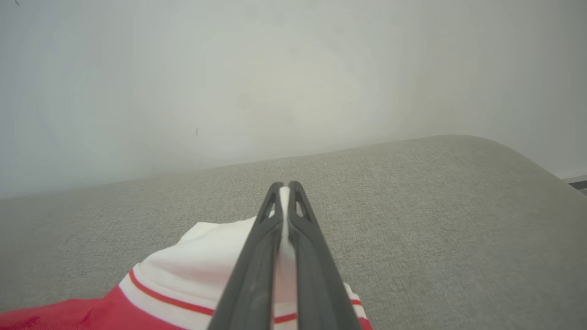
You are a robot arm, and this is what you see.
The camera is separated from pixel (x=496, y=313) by 133 millimetres.
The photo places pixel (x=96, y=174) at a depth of 457 millimetres.
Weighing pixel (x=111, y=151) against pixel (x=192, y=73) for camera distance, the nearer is pixel (x=192, y=73).
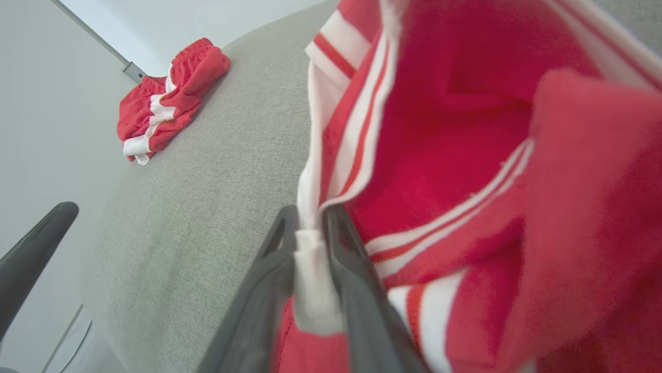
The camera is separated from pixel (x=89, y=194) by 881 millimetres.
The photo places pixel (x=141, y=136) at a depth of 373 millimetres.
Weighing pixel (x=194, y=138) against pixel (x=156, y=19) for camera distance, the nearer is pixel (x=194, y=138).
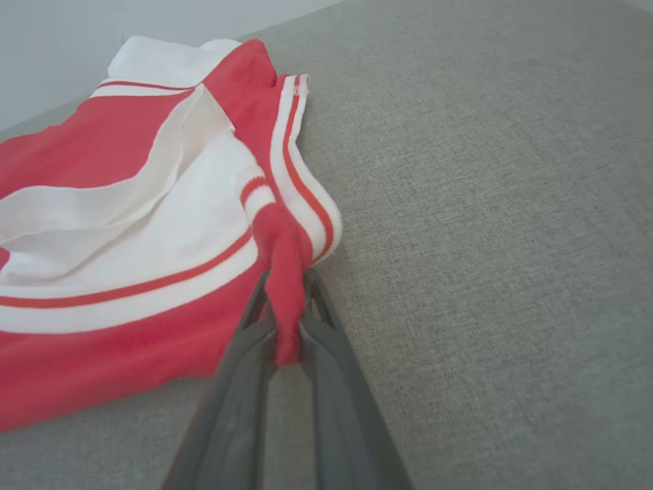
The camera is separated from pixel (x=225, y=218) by 147 millimetres.
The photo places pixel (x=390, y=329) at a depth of 123 millimetres.
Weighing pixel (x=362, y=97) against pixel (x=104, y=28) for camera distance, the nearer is pixel (x=362, y=97).
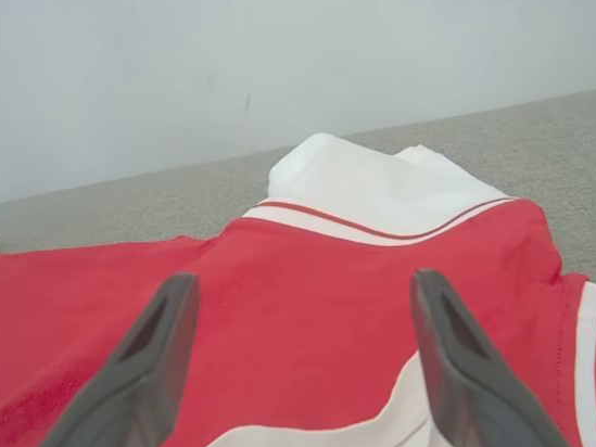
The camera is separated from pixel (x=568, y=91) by 564 millimetres.
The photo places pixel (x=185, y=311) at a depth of 100 millimetres.
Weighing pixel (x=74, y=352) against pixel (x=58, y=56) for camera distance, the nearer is pixel (x=74, y=352).
